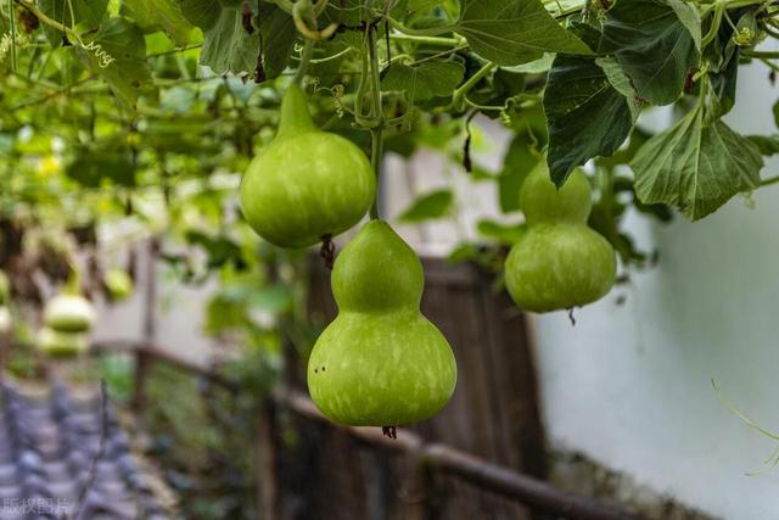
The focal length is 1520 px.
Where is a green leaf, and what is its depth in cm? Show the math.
Position in the image: (696, 166)
Edge pixels: (635, 174), (761, 157)
Size in pixels = √((761 − 635)² + (174 − 157)²) = 127 px
Physical size ≈ 13.2 cm
Depth = focal length × physical size / size in pixels = 1520 × 13.2 / 127 = 158.0 cm
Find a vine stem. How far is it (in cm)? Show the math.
Position in the image: (376, 117)
Edge pixels: (374, 27), (376, 219)
Size in pixels = √((376 − 374)² + (219 − 27)²) = 192 px
Physical size ≈ 17.5 cm
Depth = focal length × physical size / size in pixels = 1520 × 17.5 / 192 = 138.5 cm
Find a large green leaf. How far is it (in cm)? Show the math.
Position in the image: (586, 112)
Edge pixels: (561, 184), (598, 60)
Size in pixels = √((598 − 561)² + (184 − 60)²) = 129 px
Physical size ≈ 12.7 cm
Depth = focal length × physical size / size in pixels = 1520 × 12.7 / 129 = 149.6 cm
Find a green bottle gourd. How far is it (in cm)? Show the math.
Position in the image: (379, 340)
Edge pixels: (376, 221), (384, 425)
Size in pixels = √((384 − 376)² + (425 − 221)²) = 204 px
Physical size ≈ 19.2 cm
Depth = focal length × physical size / size in pixels = 1520 × 19.2 / 204 = 143.1 cm
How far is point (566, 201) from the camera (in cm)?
176.6
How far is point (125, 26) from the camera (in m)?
1.728
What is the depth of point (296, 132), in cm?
132.9
